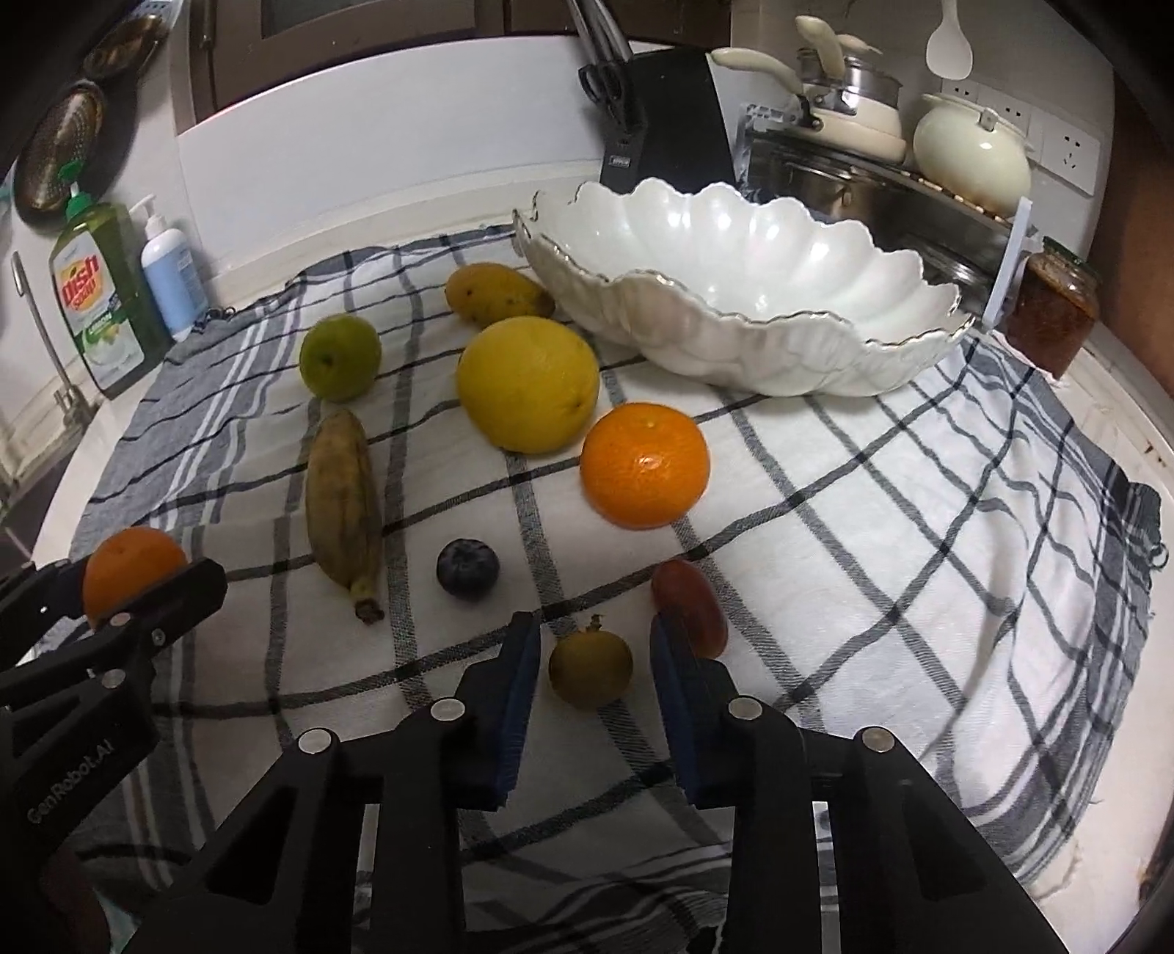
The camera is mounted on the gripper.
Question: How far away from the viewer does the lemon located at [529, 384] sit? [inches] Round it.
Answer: 6 in

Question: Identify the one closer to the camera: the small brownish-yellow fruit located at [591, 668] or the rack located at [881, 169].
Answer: the small brownish-yellow fruit

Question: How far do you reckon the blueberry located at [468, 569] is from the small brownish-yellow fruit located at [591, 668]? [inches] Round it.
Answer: 2 in

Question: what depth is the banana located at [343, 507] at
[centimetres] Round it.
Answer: 14 cm

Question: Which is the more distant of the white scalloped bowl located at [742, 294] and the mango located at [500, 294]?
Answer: the white scalloped bowl

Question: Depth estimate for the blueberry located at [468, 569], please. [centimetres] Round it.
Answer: 14 cm

